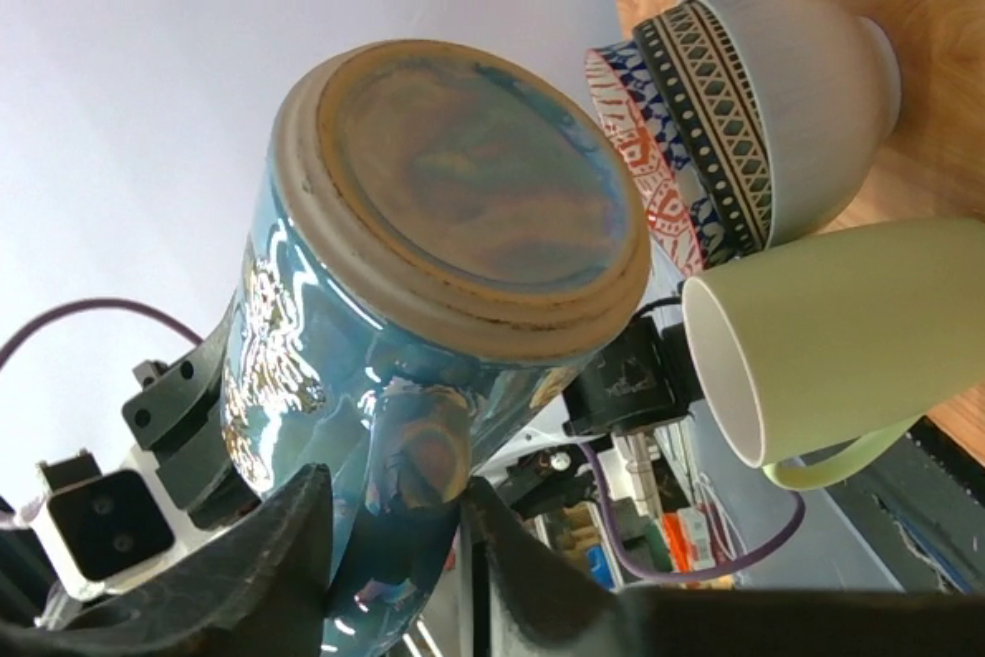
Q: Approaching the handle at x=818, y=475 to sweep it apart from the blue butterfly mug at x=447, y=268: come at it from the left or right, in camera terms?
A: left
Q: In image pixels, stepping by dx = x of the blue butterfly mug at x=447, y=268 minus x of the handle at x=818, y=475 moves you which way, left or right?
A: left
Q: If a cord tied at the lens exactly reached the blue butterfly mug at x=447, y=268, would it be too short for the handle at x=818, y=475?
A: yes
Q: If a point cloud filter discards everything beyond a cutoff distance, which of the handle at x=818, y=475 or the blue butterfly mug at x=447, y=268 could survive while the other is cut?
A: the blue butterfly mug
